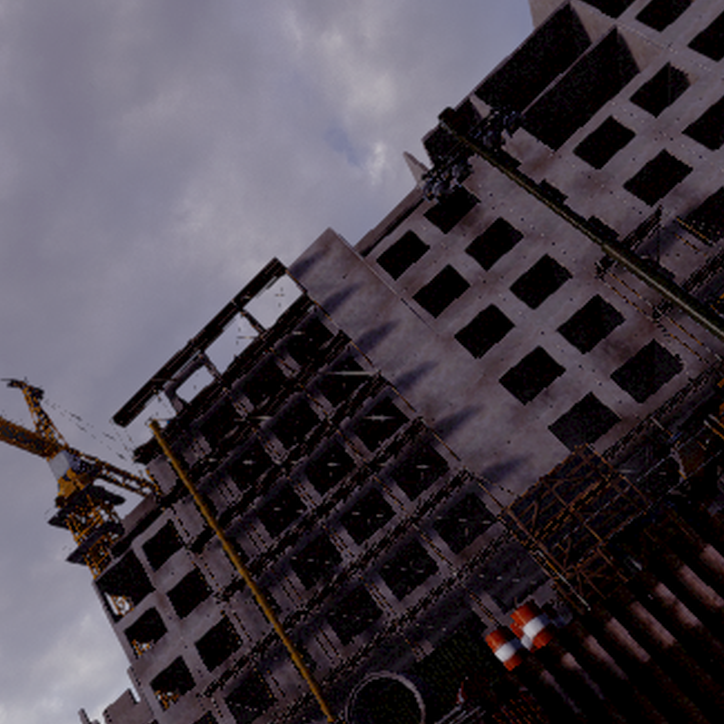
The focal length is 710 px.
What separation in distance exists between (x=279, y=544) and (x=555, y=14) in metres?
37.3

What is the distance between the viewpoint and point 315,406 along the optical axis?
1772 inches

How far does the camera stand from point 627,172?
43888 millimetres

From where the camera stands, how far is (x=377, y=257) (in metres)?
47.9

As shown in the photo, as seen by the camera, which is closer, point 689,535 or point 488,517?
point 689,535

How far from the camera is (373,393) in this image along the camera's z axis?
143 feet

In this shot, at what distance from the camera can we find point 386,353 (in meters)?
44.7

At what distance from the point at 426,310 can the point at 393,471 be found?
33.3 ft

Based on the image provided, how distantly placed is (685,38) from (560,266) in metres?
13.9

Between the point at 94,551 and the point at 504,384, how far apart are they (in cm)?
3947

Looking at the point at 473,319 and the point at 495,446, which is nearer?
the point at 495,446

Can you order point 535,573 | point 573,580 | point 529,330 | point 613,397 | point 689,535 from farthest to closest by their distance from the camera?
1. point 535,573
2. point 529,330
3. point 613,397
4. point 573,580
5. point 689,535

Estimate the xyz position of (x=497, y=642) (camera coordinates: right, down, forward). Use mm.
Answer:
(2707, 5630, 13841)

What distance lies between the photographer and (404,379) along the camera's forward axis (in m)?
43.5

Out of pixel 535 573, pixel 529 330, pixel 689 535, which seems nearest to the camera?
pixel 689 535

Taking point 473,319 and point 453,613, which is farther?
point 473,319

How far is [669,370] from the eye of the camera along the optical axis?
139 ft

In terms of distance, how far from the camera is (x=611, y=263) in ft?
136

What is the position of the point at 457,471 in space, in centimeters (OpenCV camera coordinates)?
(520, 623, 3984)

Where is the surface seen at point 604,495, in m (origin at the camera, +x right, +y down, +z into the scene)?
(4.75, 2.73, 14.43)

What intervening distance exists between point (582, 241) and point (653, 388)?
34.3 ft

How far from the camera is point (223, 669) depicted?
3962cm

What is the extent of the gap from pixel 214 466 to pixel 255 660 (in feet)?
42.3
